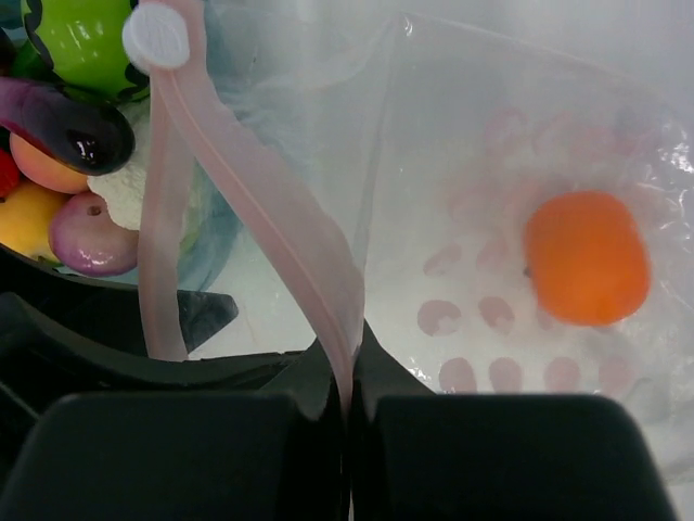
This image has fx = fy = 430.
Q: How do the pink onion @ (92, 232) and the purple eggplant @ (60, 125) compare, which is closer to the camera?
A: purple eggplant
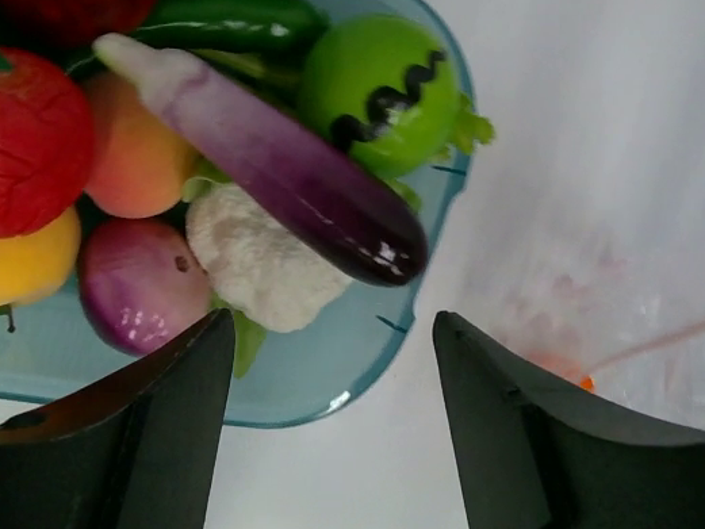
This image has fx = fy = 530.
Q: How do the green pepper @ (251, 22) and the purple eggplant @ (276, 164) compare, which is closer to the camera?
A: purple eggplant
